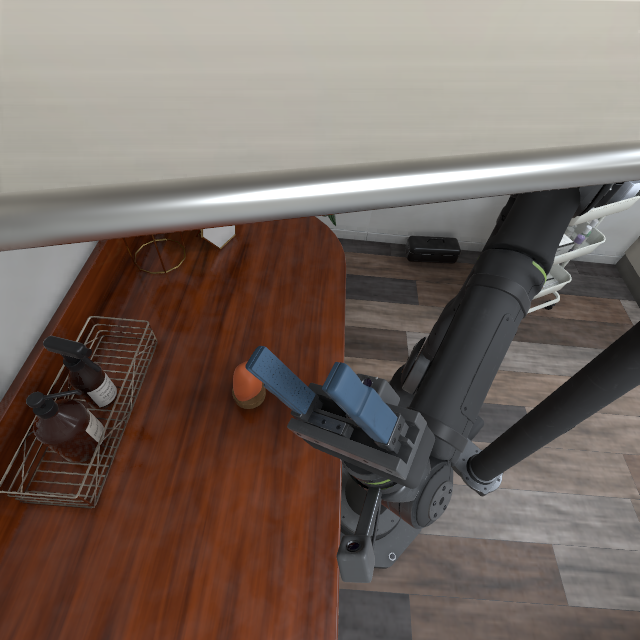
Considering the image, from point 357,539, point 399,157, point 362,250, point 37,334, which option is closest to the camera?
point 399,157

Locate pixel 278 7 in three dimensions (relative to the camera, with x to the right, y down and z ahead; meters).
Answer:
(-0.010, -0.077, 0.095)

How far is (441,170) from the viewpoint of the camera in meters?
0.103

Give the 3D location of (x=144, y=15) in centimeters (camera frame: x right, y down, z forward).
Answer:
(-4.1, -7.1, 8.9)

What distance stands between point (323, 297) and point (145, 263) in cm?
48.0

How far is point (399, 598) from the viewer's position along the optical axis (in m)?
1.368

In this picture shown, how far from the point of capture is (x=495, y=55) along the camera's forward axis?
118mm

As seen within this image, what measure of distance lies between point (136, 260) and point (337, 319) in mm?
558

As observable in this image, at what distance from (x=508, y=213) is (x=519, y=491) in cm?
157.2

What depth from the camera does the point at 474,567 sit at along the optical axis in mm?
1443

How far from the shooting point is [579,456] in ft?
5.693

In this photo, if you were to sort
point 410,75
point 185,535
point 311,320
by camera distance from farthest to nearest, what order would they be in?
point 311,320 → point 185,535 → point 410,75

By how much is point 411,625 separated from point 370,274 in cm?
166.6

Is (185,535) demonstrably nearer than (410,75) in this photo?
No

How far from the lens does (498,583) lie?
4.651ft

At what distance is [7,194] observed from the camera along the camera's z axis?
0.274 ft

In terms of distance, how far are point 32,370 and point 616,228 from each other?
2.920 metres

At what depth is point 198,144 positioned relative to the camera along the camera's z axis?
116 mm

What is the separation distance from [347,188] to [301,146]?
0.125 feet

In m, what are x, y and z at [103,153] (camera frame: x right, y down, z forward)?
(-0.062, -0.048, 0.111)

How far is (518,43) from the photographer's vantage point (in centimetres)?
11.7

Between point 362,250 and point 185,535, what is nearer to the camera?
point 185,535

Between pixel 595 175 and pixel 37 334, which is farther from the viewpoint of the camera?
pixel 37 334
